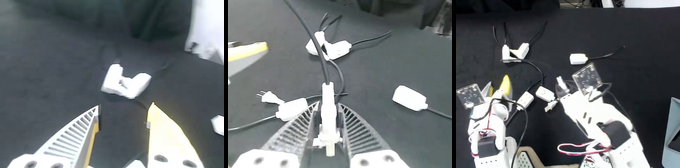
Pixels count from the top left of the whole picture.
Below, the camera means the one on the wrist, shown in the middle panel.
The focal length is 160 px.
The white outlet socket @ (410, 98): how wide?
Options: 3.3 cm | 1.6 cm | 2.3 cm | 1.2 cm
3.3 cm
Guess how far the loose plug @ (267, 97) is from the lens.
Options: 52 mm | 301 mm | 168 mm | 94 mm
301 mm
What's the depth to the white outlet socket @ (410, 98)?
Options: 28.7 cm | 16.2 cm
28.7 cm
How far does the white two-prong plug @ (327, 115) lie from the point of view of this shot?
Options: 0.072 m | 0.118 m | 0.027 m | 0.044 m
0.118 m
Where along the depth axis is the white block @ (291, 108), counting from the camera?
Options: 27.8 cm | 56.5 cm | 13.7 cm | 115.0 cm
27.8 cm
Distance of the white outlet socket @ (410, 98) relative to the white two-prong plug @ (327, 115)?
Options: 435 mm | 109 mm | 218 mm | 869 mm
218 mm
